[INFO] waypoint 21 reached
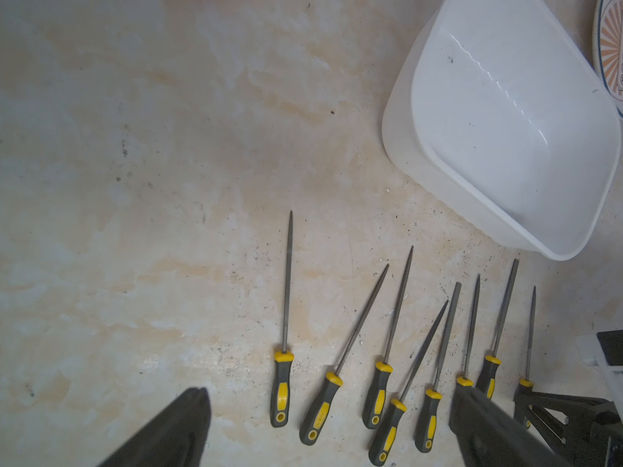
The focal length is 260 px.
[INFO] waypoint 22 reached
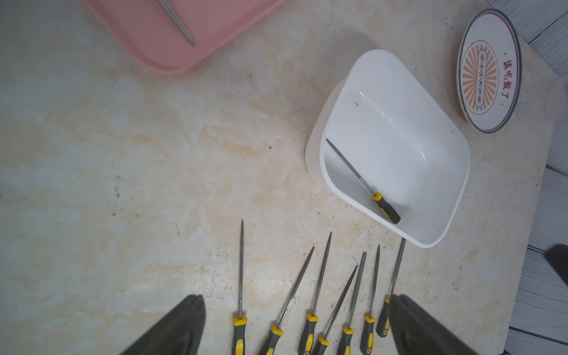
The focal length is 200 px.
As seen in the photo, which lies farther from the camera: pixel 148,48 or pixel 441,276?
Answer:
pixel 441,276
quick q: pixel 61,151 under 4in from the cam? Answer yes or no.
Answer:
no
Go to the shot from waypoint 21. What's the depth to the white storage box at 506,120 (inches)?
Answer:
11.1
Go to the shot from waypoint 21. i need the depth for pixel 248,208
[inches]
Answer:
8.5
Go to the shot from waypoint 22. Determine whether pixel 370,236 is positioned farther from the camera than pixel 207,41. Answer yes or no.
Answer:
yes
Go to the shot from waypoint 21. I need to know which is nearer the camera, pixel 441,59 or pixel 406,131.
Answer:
pixel 406,131
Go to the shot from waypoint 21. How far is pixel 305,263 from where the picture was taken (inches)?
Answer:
9.1
